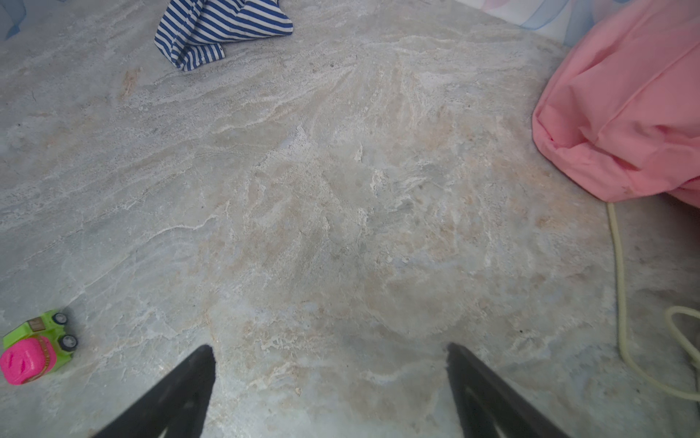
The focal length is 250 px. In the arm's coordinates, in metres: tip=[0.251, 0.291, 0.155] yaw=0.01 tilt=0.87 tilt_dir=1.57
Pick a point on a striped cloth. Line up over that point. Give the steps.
Striped cloth: at (198, 25)
Where the gripper would land: (329, 341)
Offset right in the picture ≈ -0.172 m
Offset up in the picture ≈ 0.356 m
Picture right, in the arm's axes = (cos(yaw), sin(yaw)) = (cos(0.01), sin(0.01)) = (1.000, 0.010)
Picture up, in the arm's axes = (-sin(yaw), cos(yaw)) = (-0.010, 1.000)
Move = offset right × picture right + offset up × picture up = -0.172 × (1.000, 0.010) + 0.356 × (-0.010, 1.000) = (-0.176, 0.354) m
Target = tip + move = (0.251, 0.291) + (-0.176, 0.354) = (0.075, 0.645) m
Length of the move = √((-0.176)² + 0.354²) = 0.395 m
Lined up before the move (within 0.02 m)? 0.395 ≥ 0.02, so no
